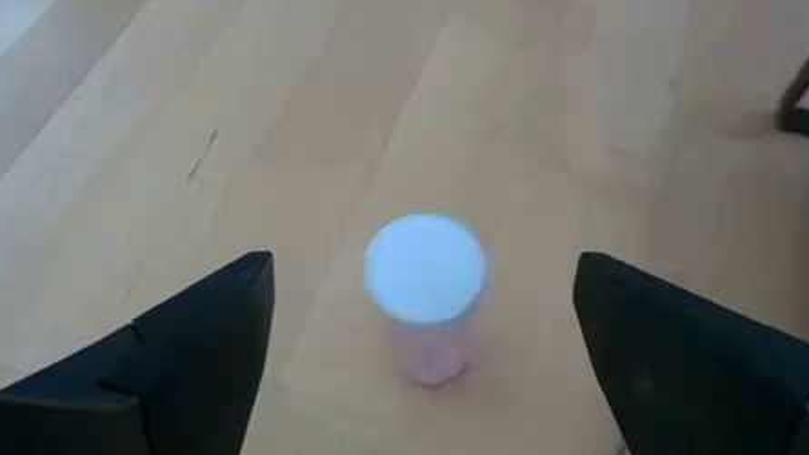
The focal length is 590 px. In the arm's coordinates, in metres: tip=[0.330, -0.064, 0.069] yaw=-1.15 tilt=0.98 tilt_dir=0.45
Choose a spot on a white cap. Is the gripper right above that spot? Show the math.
White cap: pixel (426, 270)
Spot straight below the gripper: (421, 328)
Gap right in the image ~ 0.002 m
Gap up in the image ~ 0.012 m
Image right, in the arm's axes = (cos(yaw), sin(yaw)) = (cos(-1.15), sin(-1.15)) = (0.408, -0.913)
Image up, in the arm's axes = (-sin(yaw), cos(yaw)) = (0.913, 0.408)
Move = gap right * image right + gap up * image up = 0.002 * (0.408, -0.913) + 0.012 * (0.913, 0.408) = (0.012, 0.003) m
New position = tip + move = (0.330, -0.064) + (0.012, 0.003) = (0.342, -0.061) m
Distance to move = sqrt(0.012**2 + 0.003**2) = 0.012 m
Lined up (within 0.02 m)? 0.012 < 0.02, so yes
